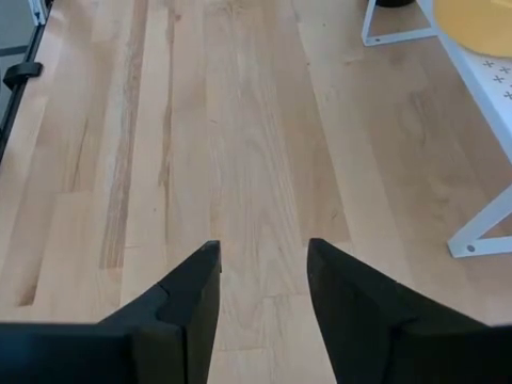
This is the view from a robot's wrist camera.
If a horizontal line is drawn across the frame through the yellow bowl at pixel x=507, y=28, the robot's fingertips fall below it.
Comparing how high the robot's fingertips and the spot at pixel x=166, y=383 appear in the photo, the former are higher.
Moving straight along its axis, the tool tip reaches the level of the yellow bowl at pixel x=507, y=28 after 153mm.
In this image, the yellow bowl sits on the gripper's right.
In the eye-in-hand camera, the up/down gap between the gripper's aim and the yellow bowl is 79mm up.
